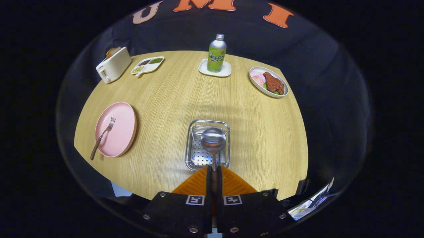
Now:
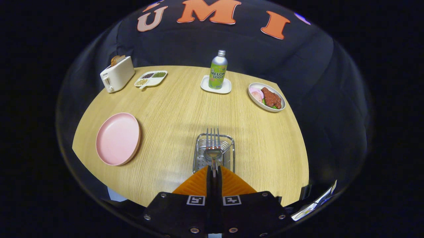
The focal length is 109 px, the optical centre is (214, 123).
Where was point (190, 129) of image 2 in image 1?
[186, 113]
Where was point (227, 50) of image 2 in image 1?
[227, 34]
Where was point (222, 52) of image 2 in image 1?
[221, 36]
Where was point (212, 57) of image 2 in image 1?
[210, 40]
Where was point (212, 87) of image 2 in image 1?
[211, 70]
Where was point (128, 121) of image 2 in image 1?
[124, 110]
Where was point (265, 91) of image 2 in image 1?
[267, 75]
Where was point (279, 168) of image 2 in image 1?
[278, 157]
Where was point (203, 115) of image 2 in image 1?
[200, 100]
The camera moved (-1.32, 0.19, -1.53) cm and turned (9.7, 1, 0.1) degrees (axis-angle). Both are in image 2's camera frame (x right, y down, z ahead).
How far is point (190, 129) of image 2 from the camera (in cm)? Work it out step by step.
In image 1: (186, 113)
Lens distortion: small
Corrected for the turn = (186, 113) rotated by (-9.7, -1, -0.1) degrees = (184, 132)
Parallax in x = 184 - 190 = -6 px, too small to triangulate
Estimated depth ≈ 33.0 cm
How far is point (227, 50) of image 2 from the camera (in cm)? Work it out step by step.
In image 1: (227, 34)
Lens distortion: too large to triangulate
Estimated depth ≈ 51.5 cm
